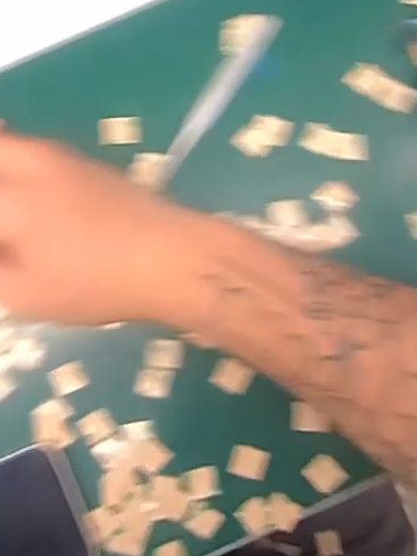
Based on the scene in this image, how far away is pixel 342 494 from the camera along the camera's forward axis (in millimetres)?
357

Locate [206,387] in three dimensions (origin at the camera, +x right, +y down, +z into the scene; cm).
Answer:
(-0.2, 6.0, 35.6)

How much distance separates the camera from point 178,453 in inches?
13.96

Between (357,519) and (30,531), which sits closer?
(30,531)

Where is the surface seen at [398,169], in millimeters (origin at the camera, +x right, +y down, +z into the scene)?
(117, -68, 395)

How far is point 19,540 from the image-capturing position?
0.348 meters

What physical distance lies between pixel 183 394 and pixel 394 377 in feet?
0.390

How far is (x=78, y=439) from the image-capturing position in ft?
1.148

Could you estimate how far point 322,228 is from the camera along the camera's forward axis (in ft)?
1.192

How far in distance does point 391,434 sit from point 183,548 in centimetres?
13.9

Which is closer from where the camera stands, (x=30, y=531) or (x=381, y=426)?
(x=381, y=426)

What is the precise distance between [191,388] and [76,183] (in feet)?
0.464

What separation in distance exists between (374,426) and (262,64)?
0.240 m

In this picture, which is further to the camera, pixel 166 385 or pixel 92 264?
pixel 166 385

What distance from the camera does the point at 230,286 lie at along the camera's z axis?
0.280 m

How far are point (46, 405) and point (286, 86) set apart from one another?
9.87 inches

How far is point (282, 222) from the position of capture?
360 mm

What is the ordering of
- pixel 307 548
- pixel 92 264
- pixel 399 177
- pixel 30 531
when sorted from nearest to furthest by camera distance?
pixel 92 264, pixel 30 531, pixel 399 177, pixel 307 548

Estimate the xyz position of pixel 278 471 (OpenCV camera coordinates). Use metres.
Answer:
(0.037, 0.105, 0.358)

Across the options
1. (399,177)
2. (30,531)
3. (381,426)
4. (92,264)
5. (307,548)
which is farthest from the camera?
(307,548)

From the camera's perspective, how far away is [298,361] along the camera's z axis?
0.289 m

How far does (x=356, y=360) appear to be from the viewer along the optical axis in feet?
0.941

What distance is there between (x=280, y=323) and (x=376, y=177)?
16.4cm
